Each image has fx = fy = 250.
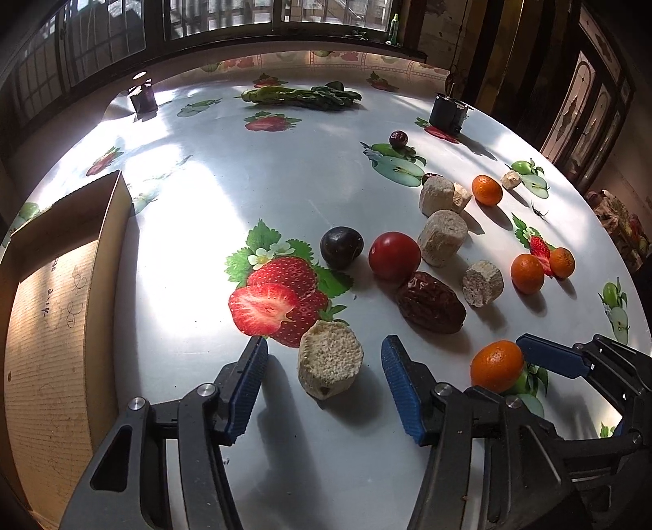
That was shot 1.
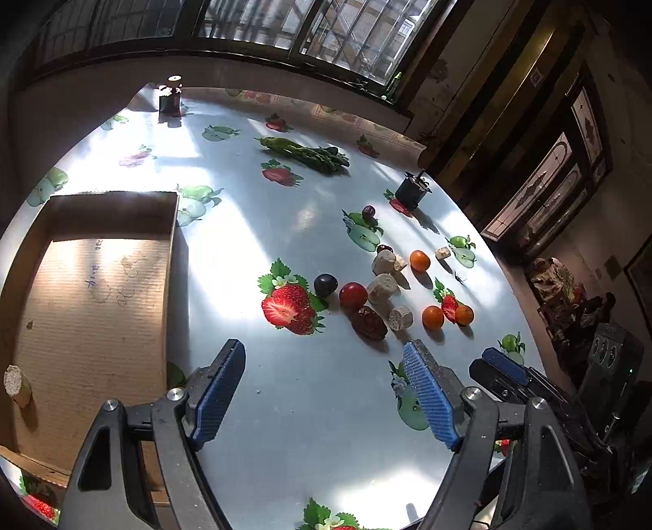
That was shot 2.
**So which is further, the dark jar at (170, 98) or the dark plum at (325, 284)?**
The dark jar.

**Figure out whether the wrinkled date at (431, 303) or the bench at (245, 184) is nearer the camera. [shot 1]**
The wrinkled date.

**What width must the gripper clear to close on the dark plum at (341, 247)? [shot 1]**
Approx. 0.9 inches.

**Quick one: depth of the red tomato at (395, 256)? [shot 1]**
Approx. 5.5 inches.

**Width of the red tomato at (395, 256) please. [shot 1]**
Approx. 1.2 inches.

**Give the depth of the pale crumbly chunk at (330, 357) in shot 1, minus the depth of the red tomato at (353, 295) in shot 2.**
-6.6 inches.

